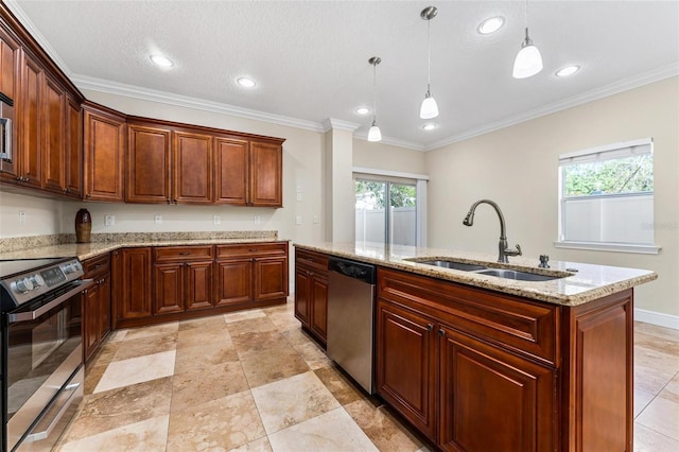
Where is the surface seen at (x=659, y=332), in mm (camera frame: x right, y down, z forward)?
(3235, 1078, 2906)

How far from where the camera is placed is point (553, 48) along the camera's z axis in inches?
103

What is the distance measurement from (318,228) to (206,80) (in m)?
2.52

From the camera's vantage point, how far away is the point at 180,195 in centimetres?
346

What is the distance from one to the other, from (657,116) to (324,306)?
400 centimetres

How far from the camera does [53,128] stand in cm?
233

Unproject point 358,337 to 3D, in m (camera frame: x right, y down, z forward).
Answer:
(0.12, 0.75, 1.93)

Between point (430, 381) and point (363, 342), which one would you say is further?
point (363, 342)

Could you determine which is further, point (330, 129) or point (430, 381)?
point (330, 129)

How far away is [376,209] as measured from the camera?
554cm

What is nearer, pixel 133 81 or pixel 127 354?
pixel 127 354

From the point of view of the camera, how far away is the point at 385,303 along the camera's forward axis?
67.3 inches

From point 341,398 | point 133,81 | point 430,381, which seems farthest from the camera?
point 133,81

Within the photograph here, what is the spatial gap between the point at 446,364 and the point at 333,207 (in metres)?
3.41

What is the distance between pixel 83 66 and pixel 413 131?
4.42 metres

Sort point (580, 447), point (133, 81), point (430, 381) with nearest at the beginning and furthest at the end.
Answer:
1. point (580, 447)
2. point (430, 381)
3. point (133, 81)

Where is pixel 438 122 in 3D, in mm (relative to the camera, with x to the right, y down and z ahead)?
(1584, -1652, 4590)

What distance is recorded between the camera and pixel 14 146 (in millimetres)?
1849

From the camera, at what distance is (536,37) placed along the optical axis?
8.17 feet

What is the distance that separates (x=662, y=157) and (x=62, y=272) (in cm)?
517

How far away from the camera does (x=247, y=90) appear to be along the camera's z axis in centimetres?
348

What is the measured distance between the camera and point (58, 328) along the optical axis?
150cm

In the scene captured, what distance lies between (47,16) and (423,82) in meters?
3.38
